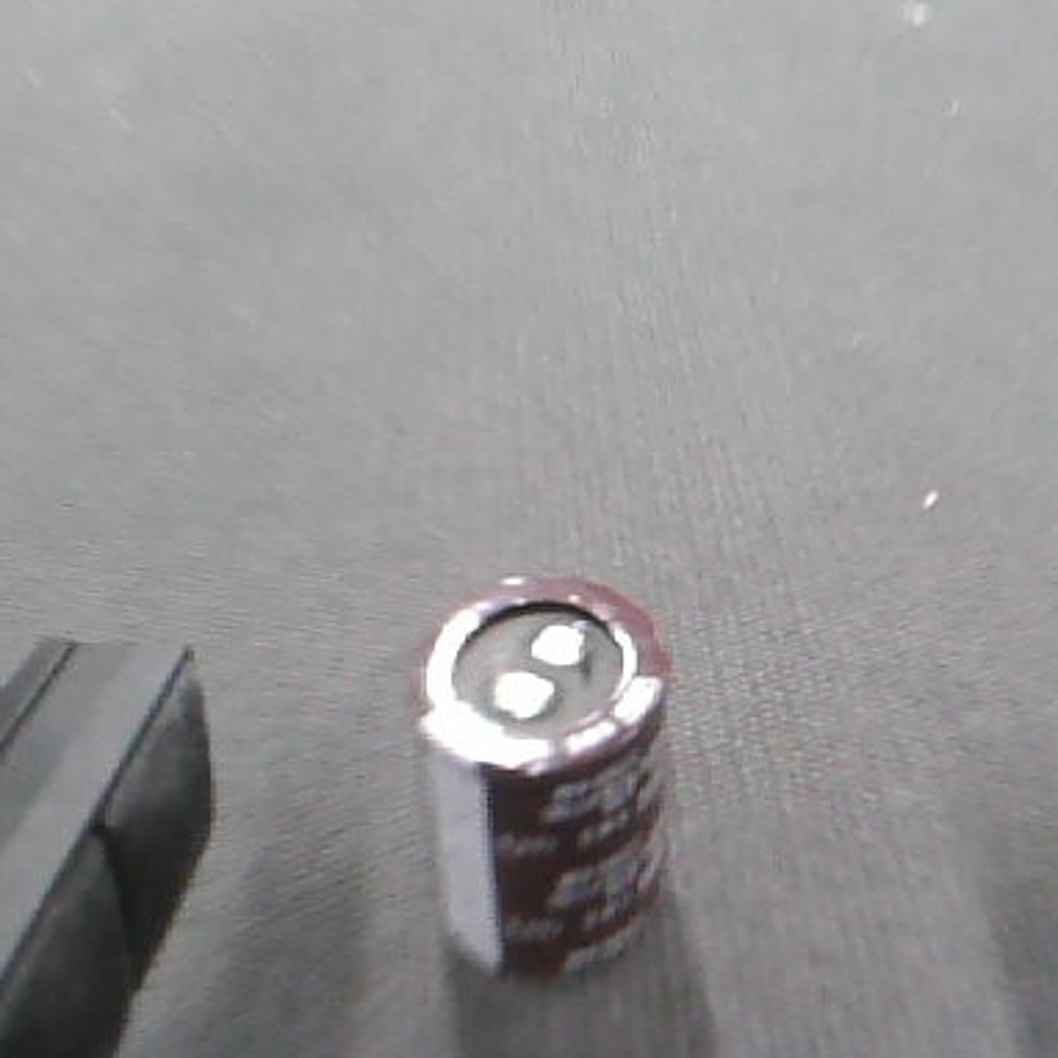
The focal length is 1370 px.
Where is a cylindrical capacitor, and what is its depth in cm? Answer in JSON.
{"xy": [549, 807], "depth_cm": 15.2}
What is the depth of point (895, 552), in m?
0.243
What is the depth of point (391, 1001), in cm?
17.0
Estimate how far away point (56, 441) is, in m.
0.251
